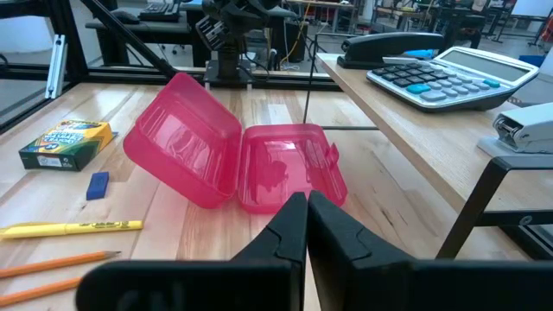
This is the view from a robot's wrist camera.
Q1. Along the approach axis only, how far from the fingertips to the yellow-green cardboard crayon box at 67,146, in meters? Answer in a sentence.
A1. Ignoring sideways offset, the yellow-green cardboard crayon box at 67,146 is ahead of the fingertips along the tool axis by 0.276m.

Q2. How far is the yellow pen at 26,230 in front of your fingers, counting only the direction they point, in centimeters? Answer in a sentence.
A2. Along where the gripper points, the separation between its tips and the yellow pen at 26,230 is 15.4cm.

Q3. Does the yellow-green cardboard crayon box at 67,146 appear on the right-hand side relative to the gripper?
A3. No

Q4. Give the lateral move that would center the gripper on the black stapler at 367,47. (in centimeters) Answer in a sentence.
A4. The sideways correction needed to align the end effector with the black stapler at 367,47 is 12.0cm to the right.

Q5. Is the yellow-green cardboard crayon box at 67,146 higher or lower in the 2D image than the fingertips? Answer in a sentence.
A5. The yellow-green cardboard crayon box at 67,146 is higher in the 2D image.

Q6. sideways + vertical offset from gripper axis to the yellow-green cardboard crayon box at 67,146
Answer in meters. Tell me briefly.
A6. It's 0.308m to the left and 0.069m down.

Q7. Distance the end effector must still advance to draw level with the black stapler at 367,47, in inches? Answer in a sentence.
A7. Moving straight along its axis, the tool tip reaches the level of the black stapler at 367,47 after 13.5in.

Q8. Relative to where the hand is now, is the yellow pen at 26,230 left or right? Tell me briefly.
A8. The yellow pen at 26,230 lies to the gripper's left.

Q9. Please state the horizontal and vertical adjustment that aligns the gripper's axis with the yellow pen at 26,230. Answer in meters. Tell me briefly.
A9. It's 0.280m to the left and 0.122m down.

